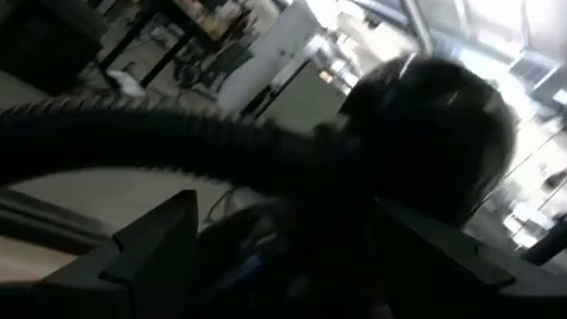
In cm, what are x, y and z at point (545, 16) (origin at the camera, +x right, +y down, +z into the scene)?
(186.3, -102.3, 280.5)

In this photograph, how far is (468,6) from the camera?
10.858 feet

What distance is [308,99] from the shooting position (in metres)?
3.79

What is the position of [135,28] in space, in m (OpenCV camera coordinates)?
(-1.112, -0.980, 2.699)

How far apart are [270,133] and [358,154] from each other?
0.03 meters

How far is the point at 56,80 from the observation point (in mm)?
2264

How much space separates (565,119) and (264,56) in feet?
9.02

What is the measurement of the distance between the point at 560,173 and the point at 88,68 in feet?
12.93

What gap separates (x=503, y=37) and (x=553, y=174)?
1.26 metres

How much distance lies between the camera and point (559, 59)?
3104 mm

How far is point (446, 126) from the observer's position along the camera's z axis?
0.11m

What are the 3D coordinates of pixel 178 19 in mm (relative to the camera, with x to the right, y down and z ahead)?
(-766, -1020, 2647)

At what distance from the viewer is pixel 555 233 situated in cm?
96.3

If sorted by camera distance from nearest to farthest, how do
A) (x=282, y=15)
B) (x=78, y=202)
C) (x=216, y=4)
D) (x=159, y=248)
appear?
(x=159, y=248), (x=78, y=202), (x=216, y=4), (x=282, y=15)

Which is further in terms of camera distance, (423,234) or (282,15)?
(282,15)

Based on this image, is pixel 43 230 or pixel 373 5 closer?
pixel 43 230

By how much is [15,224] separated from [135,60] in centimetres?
303.0

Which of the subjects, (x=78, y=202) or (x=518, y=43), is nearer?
(x=78, y=202)

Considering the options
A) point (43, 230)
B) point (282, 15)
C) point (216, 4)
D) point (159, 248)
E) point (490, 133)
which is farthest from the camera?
point (282, 15)

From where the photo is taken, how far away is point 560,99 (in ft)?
10.88

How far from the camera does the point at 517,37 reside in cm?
323.9

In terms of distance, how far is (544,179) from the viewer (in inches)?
137.54

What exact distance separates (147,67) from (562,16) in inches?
121.12
